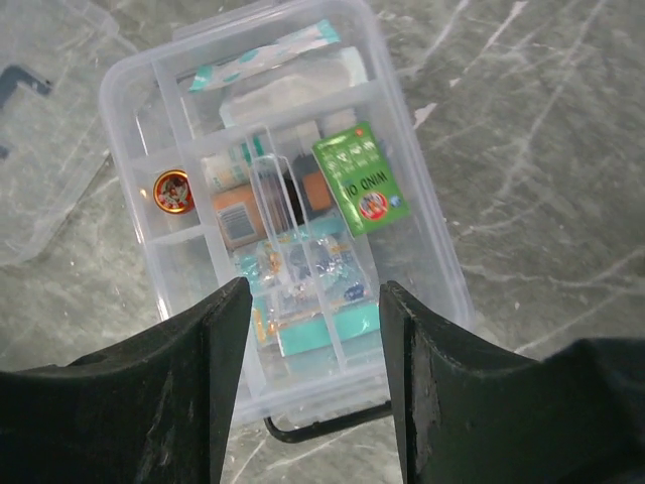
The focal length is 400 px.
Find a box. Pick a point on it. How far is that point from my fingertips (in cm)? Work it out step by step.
Where the fingertips would meet: pixel (321, 284), depth ~ 14.9 cm
Box: pixel (252, 219), depth ~ 29.9 cm
Forward = object depth - fingertip depth = 29.9 - 14.9 = 15.0 cm
Right of the fingertips ~ -5.5 cm
Down from the fingertips ~ -3.2 cm
Straight-line distance = sqrt(forward**2 + right**2 + down**2) = sqrt(15.0**2 + (-5.5)**2 + (-3.2)**2) = 16.3 cm
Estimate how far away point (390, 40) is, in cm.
33.8
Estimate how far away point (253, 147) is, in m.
0.223
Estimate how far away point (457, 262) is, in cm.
21.0
